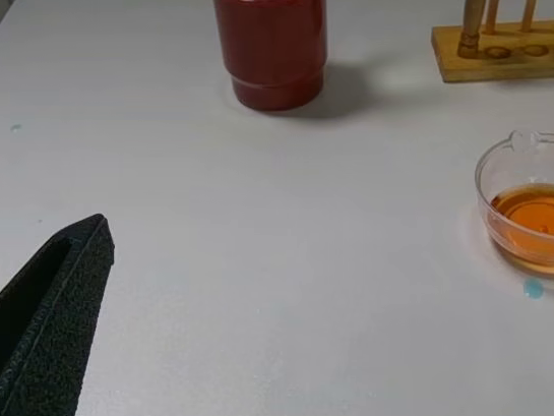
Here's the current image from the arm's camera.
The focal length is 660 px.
**Question:** Is the point at 317,220 nearer to the camera than the point at 419,122, or the other way round?
**Answer:** the point at 317,220

**Question:** Is the point at 210,36 nearer to the camera than the point at 161,389, or the other way round?
**Answer:** the point at 161,389

**Question:** Is the point at 462,137 nearer to the camera than the point at 156,65, or the other way round?
**Answer:** the point at 462,137

**Question:** Range to the point at 374,366? Report lengths in centimeters. A rough figure will do.
**Answer:** 33 centimeters

**Question:** Estimate, in the real 3D scene, the distance from the point at 419,122 to the point at 161,389. Report lengths in centimeters. A rough figure will do.
**Answer:** 26 centimeters

**Question:** Tell me the distance between the point at 210,36 and the point at 156,65. Report lengths in centimeters. A rough figure will do.
**Answer:** 6 centimeters

**Question:** How much distance lies between the point at 317,220 and the point at 374,366, point to point? Report lengths in centimeters. A rough figure will do.
**Answer:** 11 centimeters

